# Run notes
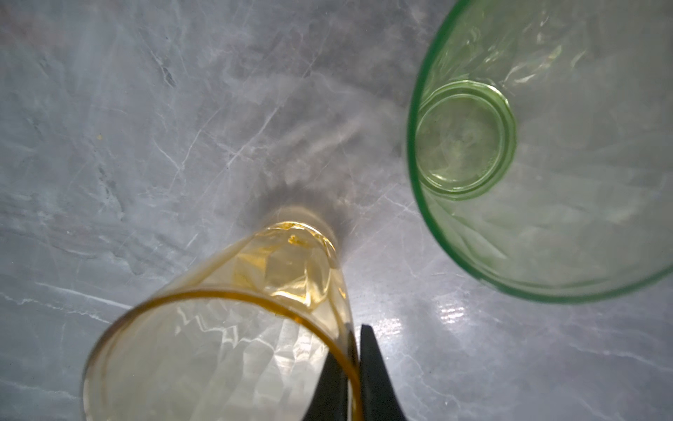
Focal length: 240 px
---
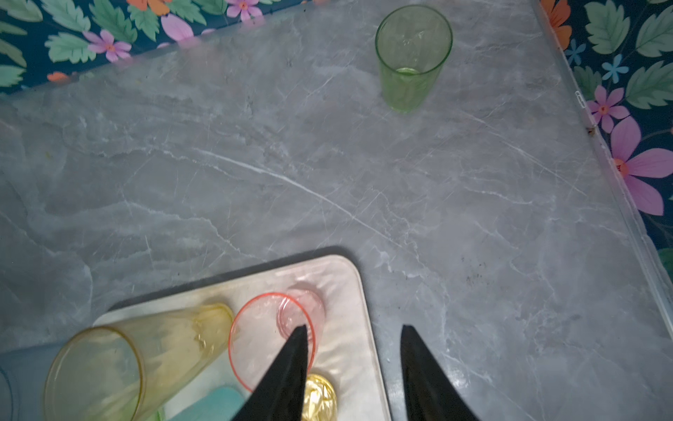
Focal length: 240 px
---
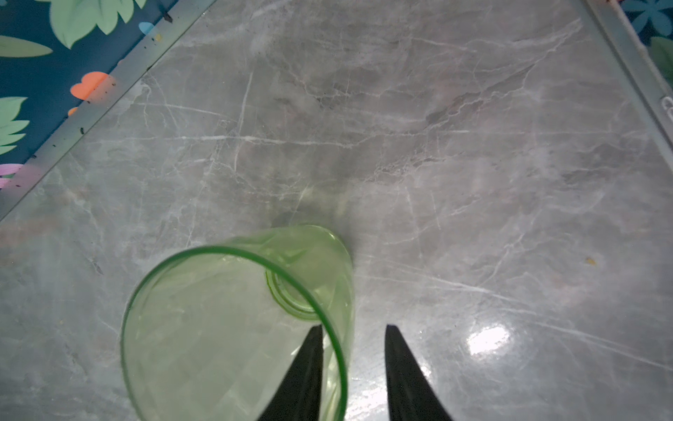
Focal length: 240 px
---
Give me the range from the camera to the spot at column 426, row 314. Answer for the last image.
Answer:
16.0 cm
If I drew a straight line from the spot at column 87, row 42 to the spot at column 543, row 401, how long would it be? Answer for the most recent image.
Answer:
39.6 cm
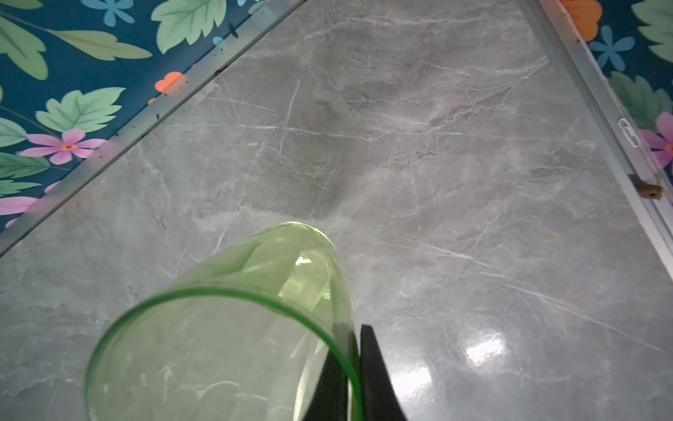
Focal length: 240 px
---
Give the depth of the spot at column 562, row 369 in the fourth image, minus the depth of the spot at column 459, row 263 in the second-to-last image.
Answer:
3.6 cm
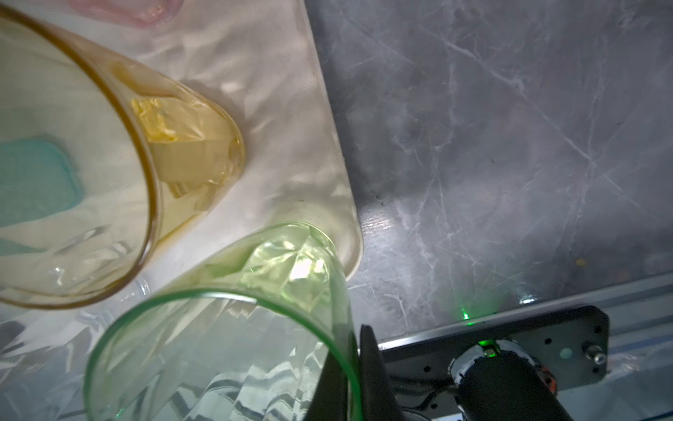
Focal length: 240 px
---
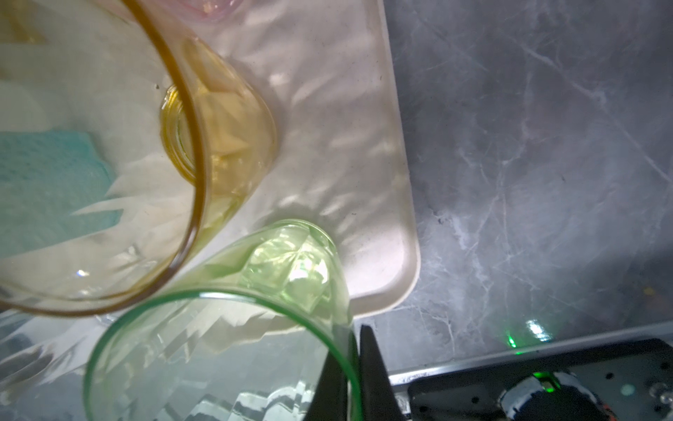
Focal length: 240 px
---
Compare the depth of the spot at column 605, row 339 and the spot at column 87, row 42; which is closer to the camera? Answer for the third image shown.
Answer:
The spot at column 605, row 339
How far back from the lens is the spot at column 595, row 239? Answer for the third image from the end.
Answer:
18.1 cm
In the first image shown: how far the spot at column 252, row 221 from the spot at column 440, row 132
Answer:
13.5 cm
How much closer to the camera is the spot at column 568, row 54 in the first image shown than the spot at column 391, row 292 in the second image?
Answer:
17.0 cm
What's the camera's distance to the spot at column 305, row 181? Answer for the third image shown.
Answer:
16.3 cm
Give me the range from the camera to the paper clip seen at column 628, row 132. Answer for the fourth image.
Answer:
21.3 cm
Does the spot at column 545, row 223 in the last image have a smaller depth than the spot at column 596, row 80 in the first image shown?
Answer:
No
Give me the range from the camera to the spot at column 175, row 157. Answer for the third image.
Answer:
17.6 cm
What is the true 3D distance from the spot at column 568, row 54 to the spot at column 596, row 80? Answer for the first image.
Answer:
2.2 cm
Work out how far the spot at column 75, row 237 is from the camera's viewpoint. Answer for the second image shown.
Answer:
36.1 cm
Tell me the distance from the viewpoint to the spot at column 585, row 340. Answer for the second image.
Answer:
27.1 cm
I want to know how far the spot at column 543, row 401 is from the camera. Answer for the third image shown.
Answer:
15.5 cm
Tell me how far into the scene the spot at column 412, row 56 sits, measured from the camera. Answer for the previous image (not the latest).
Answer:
14.5 cm
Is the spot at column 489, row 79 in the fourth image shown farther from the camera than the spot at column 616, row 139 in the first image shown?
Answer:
Yes
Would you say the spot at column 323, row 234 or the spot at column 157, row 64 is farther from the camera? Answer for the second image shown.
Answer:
The spot at column 157, row 64
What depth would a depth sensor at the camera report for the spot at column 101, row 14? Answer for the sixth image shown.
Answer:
12.2 cm
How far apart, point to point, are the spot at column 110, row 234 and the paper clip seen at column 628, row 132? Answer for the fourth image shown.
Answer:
52.9 cm
